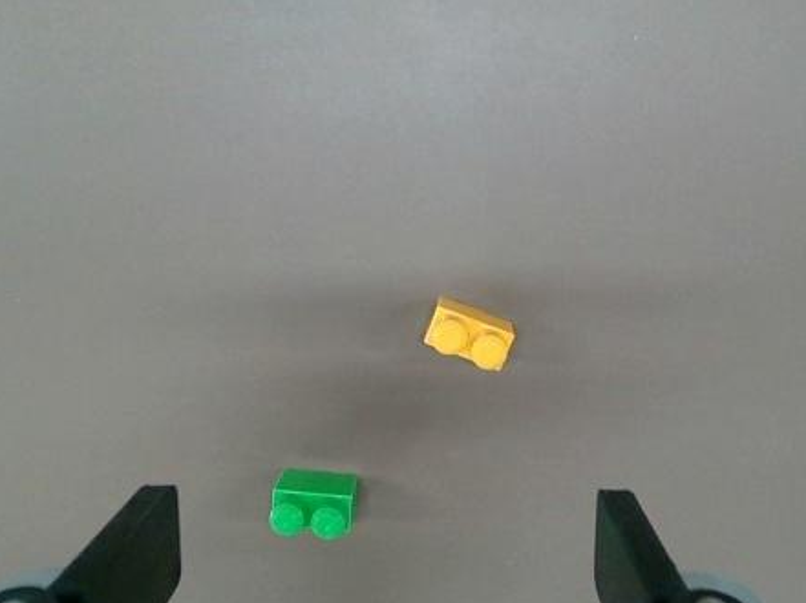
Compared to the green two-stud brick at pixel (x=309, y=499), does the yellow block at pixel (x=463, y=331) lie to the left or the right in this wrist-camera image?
right
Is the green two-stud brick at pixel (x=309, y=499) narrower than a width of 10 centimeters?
yes
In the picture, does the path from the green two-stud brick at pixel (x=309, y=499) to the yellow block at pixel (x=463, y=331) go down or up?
up
